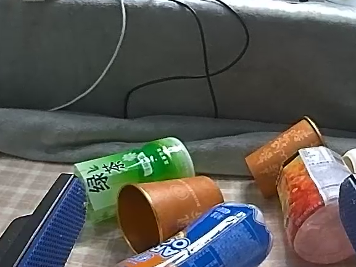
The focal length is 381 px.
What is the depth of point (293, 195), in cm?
32.7
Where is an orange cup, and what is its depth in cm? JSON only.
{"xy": [282, 154], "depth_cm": 39.0}
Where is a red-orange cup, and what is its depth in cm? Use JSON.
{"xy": [310, 213], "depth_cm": 29.3}
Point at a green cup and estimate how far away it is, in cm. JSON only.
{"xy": [137, 169], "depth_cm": 35.6}
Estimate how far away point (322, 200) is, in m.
0.29
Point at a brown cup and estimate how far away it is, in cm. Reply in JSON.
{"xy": [168, 210], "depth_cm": 30.1}
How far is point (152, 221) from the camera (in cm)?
33.9
